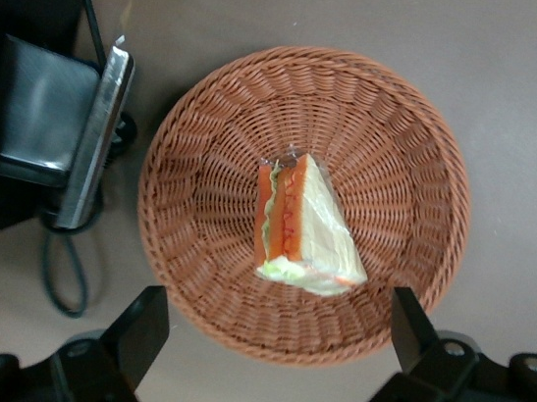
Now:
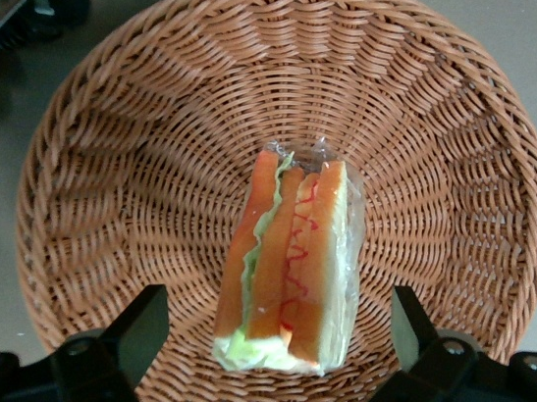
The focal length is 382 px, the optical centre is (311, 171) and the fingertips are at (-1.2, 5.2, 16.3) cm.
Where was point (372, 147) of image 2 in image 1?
[351, 145]
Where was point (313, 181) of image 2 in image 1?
[292, 172]
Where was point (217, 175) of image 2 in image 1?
[249, 176]
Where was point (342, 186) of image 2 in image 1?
[309, 169]
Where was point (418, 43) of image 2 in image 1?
[369, 84]
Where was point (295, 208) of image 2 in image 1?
[286, 191]
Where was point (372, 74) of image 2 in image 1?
[347, 99]
